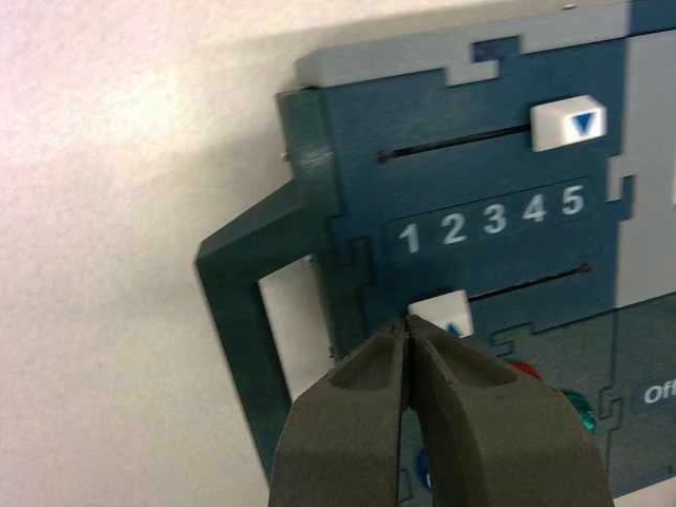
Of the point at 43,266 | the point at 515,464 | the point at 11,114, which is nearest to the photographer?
the point at 515,464

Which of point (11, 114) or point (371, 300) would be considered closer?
point (371, 300)

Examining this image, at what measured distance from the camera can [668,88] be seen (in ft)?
0.477

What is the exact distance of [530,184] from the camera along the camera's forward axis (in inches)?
5.84

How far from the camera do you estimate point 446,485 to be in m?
0.102

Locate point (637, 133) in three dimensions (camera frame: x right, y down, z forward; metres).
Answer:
(0.103, -0.042, 0.149)

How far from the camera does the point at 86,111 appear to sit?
201 mm

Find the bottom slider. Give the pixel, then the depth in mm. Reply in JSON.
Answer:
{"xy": [442, 313], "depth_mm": 153}

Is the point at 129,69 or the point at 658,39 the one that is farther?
the point at 129,69

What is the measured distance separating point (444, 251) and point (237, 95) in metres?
0.120

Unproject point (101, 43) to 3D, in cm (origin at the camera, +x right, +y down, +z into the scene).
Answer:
(-9.5, -8.5, 19.4)

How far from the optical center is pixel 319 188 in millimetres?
138

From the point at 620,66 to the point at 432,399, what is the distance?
0.122m

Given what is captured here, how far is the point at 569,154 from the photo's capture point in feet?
0.483

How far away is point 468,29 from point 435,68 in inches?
0.57

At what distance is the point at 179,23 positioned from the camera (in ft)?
0.640

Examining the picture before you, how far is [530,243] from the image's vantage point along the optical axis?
0.511 feet

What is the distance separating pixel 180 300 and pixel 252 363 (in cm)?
9.6
